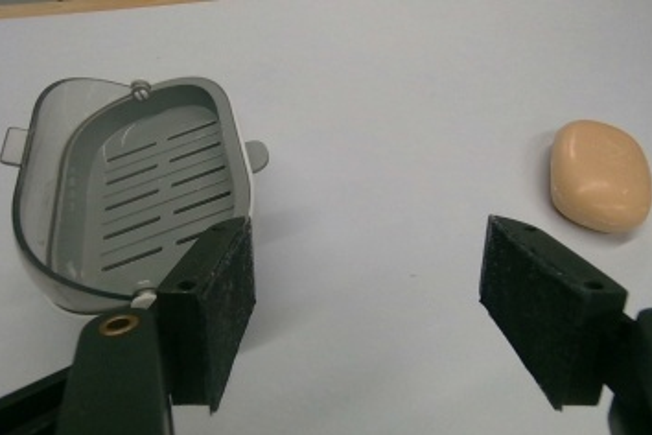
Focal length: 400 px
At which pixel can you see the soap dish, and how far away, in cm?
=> (133, 194), 18 cm
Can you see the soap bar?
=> yes
